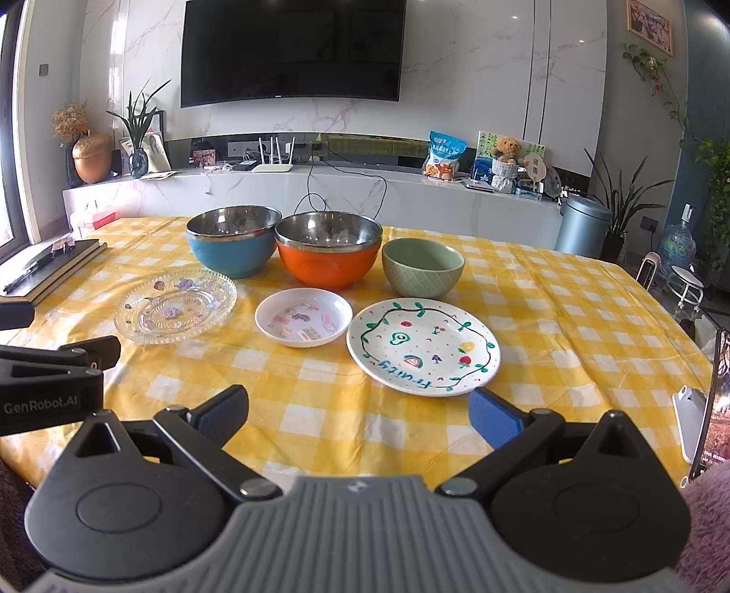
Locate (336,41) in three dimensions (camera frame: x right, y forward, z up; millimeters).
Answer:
(-111, 1257, 1257)

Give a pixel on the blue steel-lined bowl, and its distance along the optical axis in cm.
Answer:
[233, 246], 36.2 cm

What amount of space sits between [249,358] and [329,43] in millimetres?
1623

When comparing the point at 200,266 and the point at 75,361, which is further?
the point at 200,266

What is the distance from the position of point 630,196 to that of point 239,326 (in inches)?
77.74

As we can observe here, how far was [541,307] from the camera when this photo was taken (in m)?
0.40

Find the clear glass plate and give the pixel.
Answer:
(175, 305)

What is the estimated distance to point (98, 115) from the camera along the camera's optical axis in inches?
59.30

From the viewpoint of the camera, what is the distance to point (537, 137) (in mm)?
1473

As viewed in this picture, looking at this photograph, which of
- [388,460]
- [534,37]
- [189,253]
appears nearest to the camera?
[388,460]

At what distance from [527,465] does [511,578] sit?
37 mm

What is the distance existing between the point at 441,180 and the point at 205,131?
1339mm

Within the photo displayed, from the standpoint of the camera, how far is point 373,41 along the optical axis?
4.069 feet

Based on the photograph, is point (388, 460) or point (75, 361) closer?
point (75, 361)

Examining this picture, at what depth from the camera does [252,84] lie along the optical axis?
139.4cm

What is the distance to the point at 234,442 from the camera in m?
0.21

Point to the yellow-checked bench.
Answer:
(570, 309)

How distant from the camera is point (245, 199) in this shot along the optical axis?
5.124 ft

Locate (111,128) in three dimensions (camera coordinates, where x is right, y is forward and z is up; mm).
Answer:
(-1621, 1560, 1166)

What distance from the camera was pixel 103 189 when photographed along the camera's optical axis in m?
1.56
